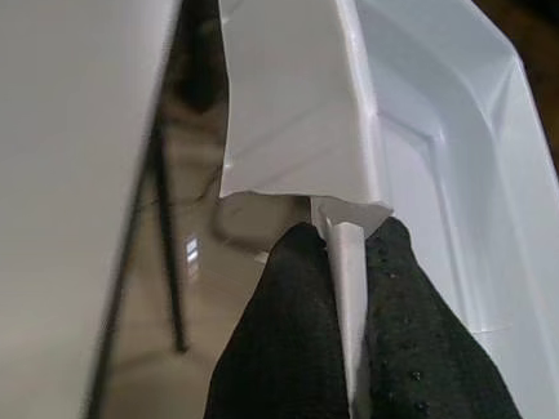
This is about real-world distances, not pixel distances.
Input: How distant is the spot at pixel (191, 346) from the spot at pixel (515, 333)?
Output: 83.4 centimeters
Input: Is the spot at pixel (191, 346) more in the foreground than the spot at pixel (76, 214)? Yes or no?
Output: no
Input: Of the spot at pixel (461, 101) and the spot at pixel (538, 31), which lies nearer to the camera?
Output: the spot at pixel (461, 101)
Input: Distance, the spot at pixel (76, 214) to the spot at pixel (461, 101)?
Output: 17.5 centimeters
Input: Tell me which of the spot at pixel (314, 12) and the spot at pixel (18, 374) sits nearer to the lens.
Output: the spot at pixel (314, 12)
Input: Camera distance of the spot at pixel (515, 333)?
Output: 19.0 centimeters
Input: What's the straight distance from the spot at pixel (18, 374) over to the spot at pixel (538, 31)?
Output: 108.7 centimeters
